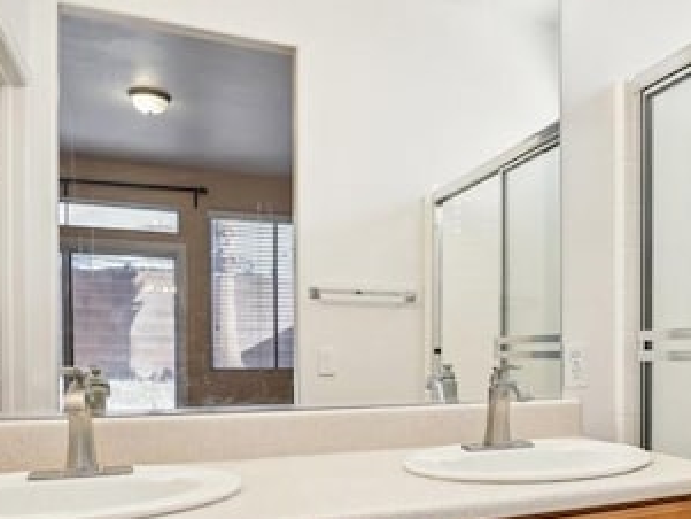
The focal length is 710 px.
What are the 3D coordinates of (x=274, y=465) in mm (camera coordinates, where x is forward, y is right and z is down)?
(1482, -140, 424)

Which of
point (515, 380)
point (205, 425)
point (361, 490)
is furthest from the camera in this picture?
point (515, 380)

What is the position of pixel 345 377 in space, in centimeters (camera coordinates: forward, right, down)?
(171, 1, 28)

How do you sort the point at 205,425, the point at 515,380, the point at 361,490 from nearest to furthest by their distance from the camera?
the point at 361,490 < the point at 205,425 < the point at 515,380

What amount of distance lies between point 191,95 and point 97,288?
0.47 meters

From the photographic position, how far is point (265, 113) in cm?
176

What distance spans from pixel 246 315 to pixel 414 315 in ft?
1.31

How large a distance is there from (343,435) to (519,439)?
448mm

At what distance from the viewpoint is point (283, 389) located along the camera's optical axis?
5.47 feet

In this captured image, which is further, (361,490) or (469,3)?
(469,3)

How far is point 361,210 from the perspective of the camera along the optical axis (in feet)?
5.84

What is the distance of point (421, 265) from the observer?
1791mm

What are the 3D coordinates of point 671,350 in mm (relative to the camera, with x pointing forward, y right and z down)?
(1784, 882, 241)

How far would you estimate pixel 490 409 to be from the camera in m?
1.60

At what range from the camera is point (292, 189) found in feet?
5.73

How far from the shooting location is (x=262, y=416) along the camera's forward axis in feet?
5.22

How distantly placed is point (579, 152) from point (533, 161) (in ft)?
0.46

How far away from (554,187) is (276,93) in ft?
2.54

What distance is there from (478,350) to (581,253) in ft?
1.36

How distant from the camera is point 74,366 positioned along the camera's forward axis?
62.6 inches

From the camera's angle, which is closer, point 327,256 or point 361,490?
point 361,490

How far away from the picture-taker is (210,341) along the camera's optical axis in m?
1.64
